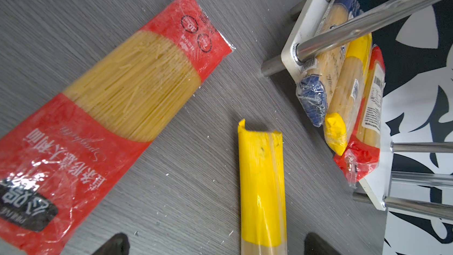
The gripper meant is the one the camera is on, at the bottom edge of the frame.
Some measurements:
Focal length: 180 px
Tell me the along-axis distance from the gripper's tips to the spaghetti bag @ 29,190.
42 mm

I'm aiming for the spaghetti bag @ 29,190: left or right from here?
left

